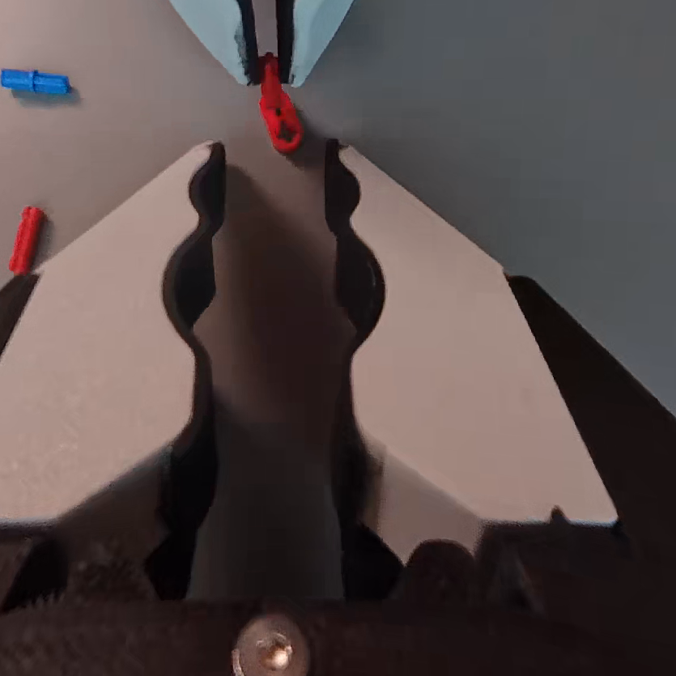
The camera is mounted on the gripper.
- depth at the spot at (261, 87): 14.8 centimeters
- depth to the spot at (546, 152): 15.6 centimeters
- point-to-point distance the spot at (239, 486)–the spot at (546, 152): 10.5 centimeters
